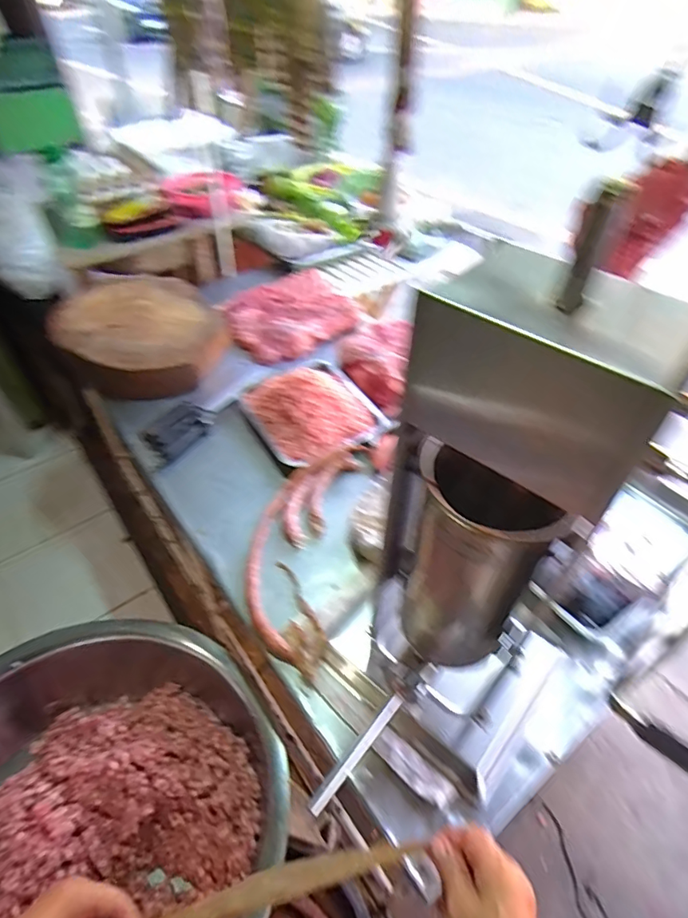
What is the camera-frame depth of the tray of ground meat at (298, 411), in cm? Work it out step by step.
Edge pixels: (266, 448), (355, 385)
Physical span across the view ≈ 24.5 cm
Span in the image = sqrt((355 - 266)^2 + (448 - 385)^2) = 109 px
Focal length ≈ 510 px
Depth = focal length * physical span / span in the image = 510 * 24.5 / 109 = 114.6 cm
